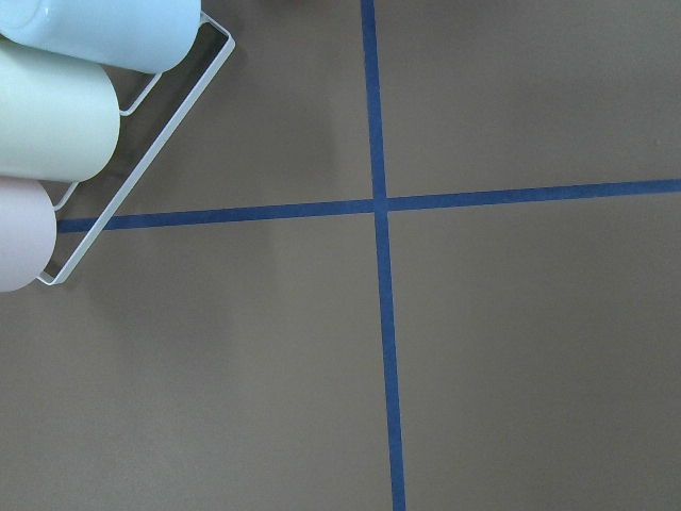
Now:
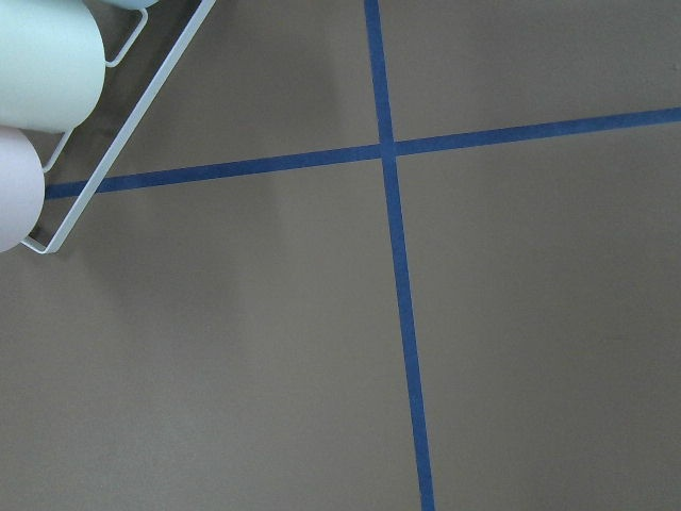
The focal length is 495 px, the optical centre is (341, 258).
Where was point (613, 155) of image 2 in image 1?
[593, 222]
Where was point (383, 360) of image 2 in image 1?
[365, 403]
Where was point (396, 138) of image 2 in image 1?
[388, 195]
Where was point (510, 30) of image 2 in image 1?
[500, 100]
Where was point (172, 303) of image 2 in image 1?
[169, 338]
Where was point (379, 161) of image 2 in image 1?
[371, 215]
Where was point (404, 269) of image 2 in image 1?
[390, 318]
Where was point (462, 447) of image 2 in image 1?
[436, 491]
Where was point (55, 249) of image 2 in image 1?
[62, 280]
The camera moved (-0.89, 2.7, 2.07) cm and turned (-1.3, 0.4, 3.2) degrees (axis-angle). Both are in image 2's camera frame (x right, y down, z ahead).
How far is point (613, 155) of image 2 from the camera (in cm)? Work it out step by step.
In image 1: (593, 222)
Lens distortion: small
With the camera's turn undone = (593, 222) rotated by (1.3, -0.4, -3.2) degrees = (587, 197)
Parallax in y = 197 - 155 = 42 px
Pixels from centre = 197 - 258 = -61 px
Depth = (focal length * move down - pixels from centre * move ahead) / parallax = (495 * 2.7 - (-61) * 2.07) / 42 = (1336.5 - (-126.27)) / 42 = 1462.77 / 42 = 34.8 cm
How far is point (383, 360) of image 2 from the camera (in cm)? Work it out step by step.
In image 1: (365, 403)
Lens distortion: small
With the camera's turn undone = (365, 403) rotated by (1.3, -0.4, -3.2) degrees = (369, 389)
Parallax in y = 389 - 360 = 29 px
Pixels from centre = 389 - 258 = 131 px
Depth = (focal length * move down - pixels from centre * move ahead) / parallax = (495 * 2.7 - 131 * 2.07) / 29 = (1336.5 - 271.17) / 29 = 1065.33 / 29 = 36.7 cm
